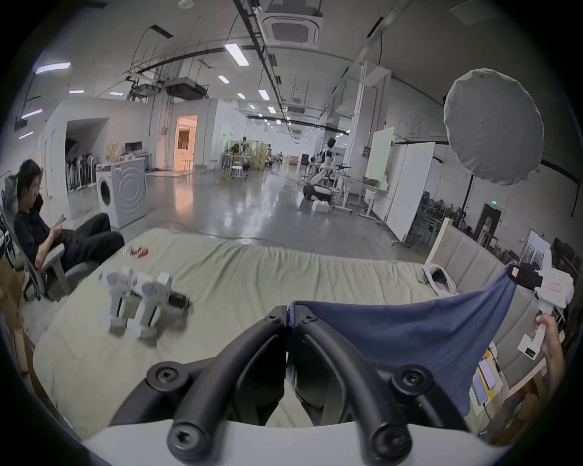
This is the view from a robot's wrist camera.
What's the spatial distance between point [421, 161] and point [286, 256]? Give it in m. Round it. Number only. 2.8
Can you tell how far point [255, 137] is from the camera? Give it in m. Round it. Number only. 6.1
Find which of point [421, 161] and point [236, 94] lies farther from the camera. point [236, 94]
